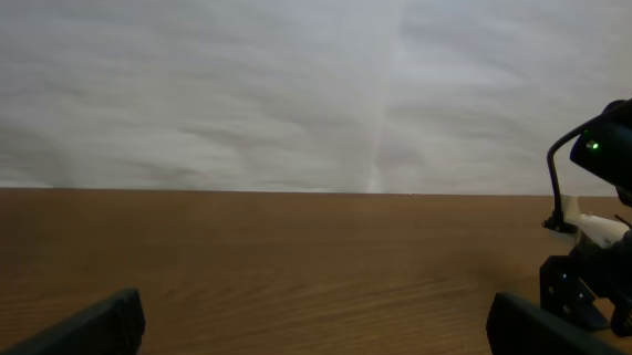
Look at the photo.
So how far away from us is the point at (x=311, y=122) in this picture, in millimetres? Just the number.
638
I want to know how far the point at (x=21, y=323) is from the camera. In millimetres, please. Just the number.
337
Depth of the point at (x=193, y=107) from the viewer, in millimetres? Just the number.
591
Which is nearest the camera out of the point at (x=227, y=21) and the point at (x=610, y=45)?
point at (x=227, y=21)
Where along the depth axis is the point at (x=74, y=202), counting from the camera, in millimetres? Just the number.
562
